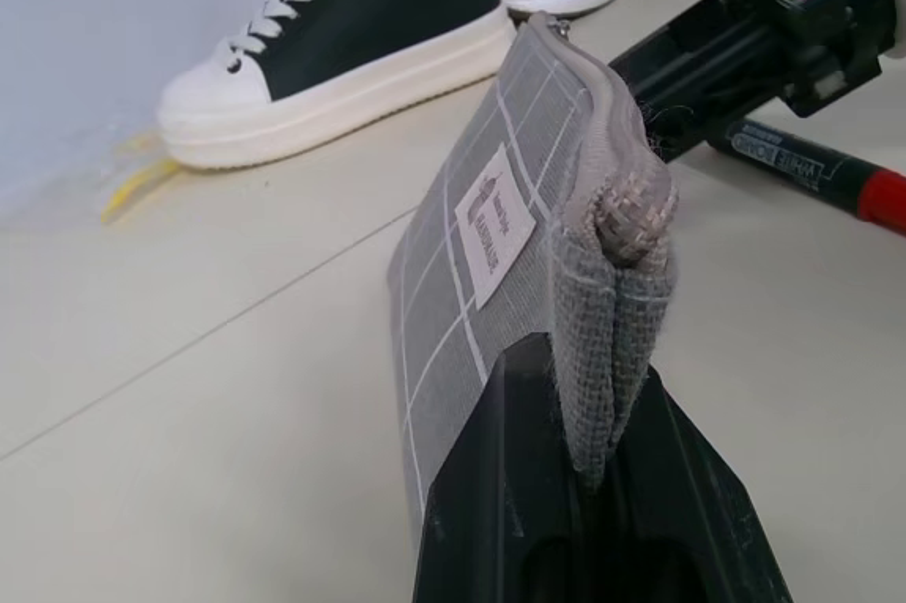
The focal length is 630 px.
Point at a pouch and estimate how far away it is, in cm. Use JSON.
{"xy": [487, 236], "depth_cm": 14.4}
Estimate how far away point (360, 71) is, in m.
0.407
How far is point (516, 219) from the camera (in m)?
0.134
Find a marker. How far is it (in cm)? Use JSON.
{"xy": [835, 181], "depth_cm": 23.2}
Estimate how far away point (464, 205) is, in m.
0.164
